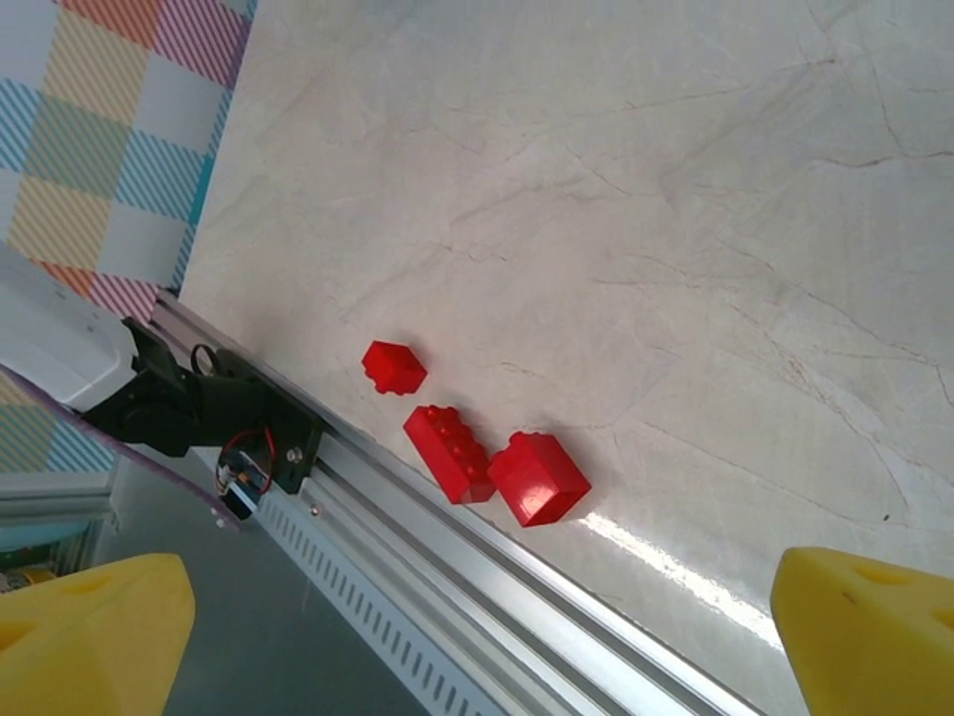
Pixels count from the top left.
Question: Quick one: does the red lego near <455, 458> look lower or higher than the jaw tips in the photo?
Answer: Higher.

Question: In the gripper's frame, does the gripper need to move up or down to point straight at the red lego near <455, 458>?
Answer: Down.

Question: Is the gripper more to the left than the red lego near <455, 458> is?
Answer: No.

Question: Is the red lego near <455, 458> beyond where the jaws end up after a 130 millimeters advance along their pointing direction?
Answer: Yes.

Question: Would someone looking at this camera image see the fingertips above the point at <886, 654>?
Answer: Yes.

